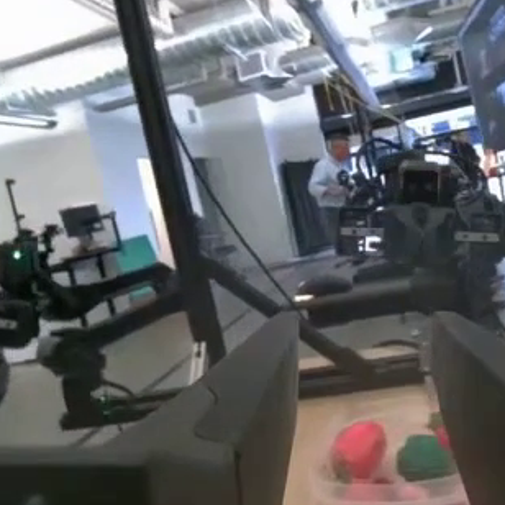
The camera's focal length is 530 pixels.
Planning a pinch grasp: is the produce narrower than the 3 cm finger gap?
Answer:
no
If I'm looking through this camera, how far away is the tupperware?
Answer:
44.5 cm
Depth to the produce, please.
Answer:
48.7 cm
